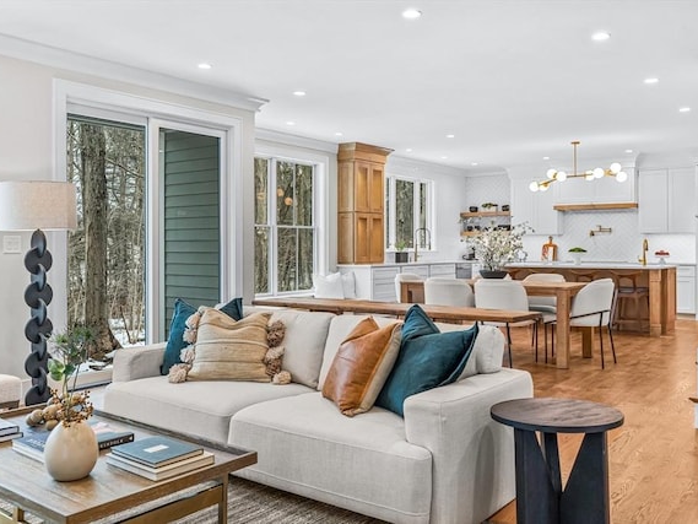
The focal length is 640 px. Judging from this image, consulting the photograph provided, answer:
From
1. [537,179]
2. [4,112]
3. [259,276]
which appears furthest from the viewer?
[537,179]

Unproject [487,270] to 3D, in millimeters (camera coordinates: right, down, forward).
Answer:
(1530, 95, 7094)

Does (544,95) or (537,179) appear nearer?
(544,95)

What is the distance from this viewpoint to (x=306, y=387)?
3.46 meters

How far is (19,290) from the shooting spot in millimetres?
4804

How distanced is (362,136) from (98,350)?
15.2 feet

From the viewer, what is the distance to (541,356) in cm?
677

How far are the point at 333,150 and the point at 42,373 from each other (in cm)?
563

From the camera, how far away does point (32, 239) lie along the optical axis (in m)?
4.46

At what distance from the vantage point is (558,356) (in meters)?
6.08

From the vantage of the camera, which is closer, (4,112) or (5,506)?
(5,506)

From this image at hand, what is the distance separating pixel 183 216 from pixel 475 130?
13.2 feet

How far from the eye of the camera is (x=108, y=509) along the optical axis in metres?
1.86

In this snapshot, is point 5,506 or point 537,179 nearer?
point 5,506

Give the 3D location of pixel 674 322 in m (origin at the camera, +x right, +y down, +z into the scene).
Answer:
(4.43, 0.82, 8.74)

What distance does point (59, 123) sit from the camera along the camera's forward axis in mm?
5036

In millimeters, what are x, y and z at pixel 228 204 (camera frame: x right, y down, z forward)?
(-1192, -572, 6408)

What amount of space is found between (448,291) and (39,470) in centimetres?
496

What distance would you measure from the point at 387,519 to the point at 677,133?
7810 mm

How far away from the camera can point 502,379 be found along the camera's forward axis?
9.22ft

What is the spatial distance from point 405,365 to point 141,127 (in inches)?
156

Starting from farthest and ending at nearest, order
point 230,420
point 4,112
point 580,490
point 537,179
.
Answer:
point 537,179, point 4,112, point 230,420, point 580,490

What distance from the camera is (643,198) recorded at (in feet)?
34.3
